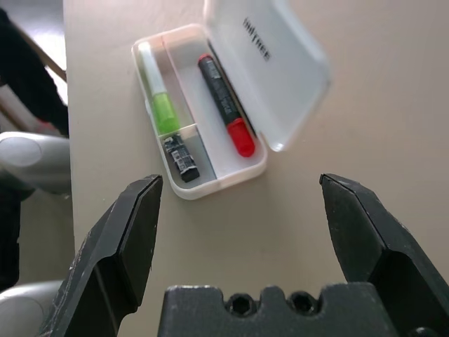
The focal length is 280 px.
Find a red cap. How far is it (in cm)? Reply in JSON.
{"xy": [237, 130], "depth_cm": 24.9}
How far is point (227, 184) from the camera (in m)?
0.239
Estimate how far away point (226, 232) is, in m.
0.223
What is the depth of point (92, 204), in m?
0.242
